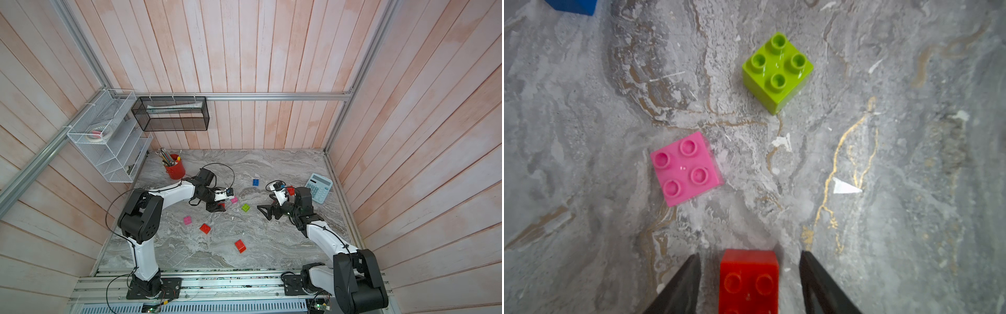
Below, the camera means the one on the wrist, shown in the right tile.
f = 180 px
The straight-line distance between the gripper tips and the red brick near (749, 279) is 8 millimeters.
